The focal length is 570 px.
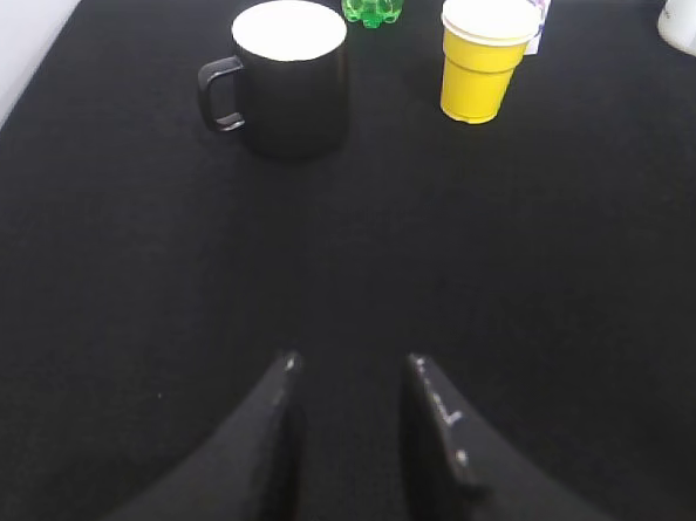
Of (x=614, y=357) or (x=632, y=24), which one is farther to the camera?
(x=632, y=24)

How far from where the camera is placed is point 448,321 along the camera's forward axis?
0.33 metres

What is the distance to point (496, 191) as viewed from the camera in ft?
1.34

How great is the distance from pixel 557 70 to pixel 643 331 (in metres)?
0.27

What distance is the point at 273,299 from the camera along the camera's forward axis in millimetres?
338

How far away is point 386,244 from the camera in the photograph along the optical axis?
37.0cm

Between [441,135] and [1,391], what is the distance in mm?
333

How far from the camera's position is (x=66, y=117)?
17.23 inches

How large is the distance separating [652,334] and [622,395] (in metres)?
0.05

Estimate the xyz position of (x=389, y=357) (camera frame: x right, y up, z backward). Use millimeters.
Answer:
(23, -53, -317)

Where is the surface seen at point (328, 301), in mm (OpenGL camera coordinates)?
(-11, -24, -339)

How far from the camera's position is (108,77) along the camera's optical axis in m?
0.47

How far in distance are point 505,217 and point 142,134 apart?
0.27 meters

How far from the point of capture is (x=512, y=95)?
0.48m

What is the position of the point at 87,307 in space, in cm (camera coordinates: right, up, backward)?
(-14.8, -2.7, -32.8)

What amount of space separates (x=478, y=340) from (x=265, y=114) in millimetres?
207

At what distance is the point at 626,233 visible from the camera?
1.268 feet

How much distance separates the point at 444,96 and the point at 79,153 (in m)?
0.28

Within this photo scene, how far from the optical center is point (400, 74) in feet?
1.63
